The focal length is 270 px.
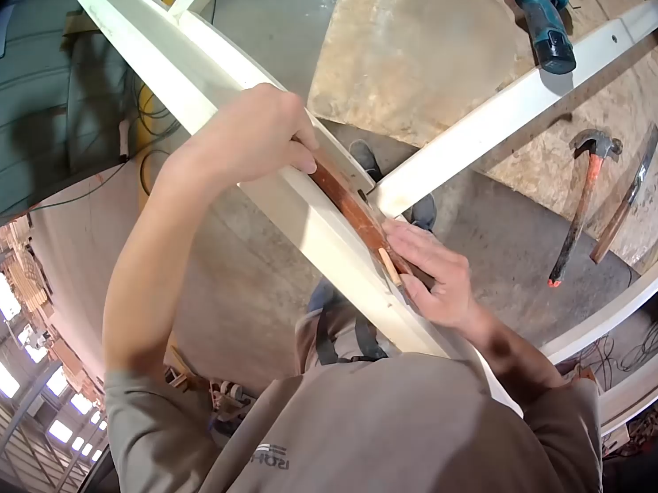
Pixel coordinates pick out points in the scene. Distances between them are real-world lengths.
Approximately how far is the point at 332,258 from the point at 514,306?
156.0cm

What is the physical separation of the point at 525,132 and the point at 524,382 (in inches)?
13.71

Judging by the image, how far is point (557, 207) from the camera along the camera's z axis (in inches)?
11.76

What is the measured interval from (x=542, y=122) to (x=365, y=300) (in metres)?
0.34

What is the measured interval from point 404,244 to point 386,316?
8.1 centimetres

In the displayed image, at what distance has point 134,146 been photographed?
57.84 inches

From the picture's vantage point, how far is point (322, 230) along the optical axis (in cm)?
26.1

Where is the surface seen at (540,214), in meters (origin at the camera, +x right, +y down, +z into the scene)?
(1.080, -0.178, 1.086)

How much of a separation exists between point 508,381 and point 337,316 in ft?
1.12

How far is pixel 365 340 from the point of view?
0.41m

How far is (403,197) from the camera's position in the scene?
0.34 meters

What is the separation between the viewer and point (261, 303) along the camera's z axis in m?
1.81

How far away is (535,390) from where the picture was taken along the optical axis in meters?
0.26

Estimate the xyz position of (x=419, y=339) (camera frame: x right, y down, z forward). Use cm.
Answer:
(10.5, 10.9, 29.3)

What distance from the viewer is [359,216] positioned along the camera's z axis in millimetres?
285

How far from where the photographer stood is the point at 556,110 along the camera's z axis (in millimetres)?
239

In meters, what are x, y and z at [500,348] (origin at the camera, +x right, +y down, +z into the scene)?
(0.224, 0.132, 0.287)

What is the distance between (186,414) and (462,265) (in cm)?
34.5
